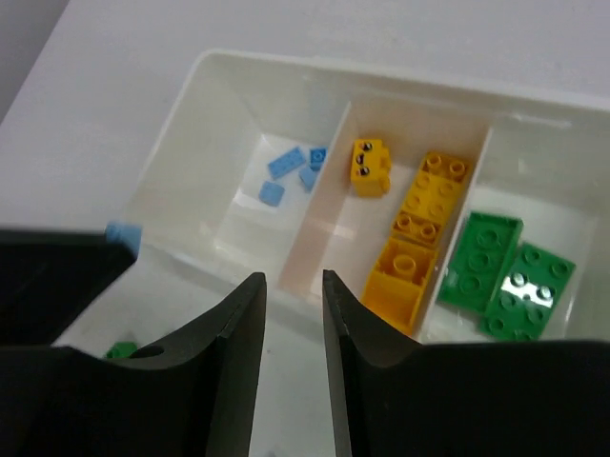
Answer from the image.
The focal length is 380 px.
[request] A hand sweeping in sideways from the right side of the frame would come level with which one first, the green studded plastic brick at x=483, y=254 or the blue brick at x=293, y=159?
[reply] the green studded plastic brick
[request] If someone meant to list the blue brick at x=293, y=159 and the green studded plastic brick at x=483, y=254 from right to left but mistakenly went left to right, which would they name first, the green studded plastic brick at x=483, y=254 or the blue brick at x=293, y=159?
[reply] the blue brick
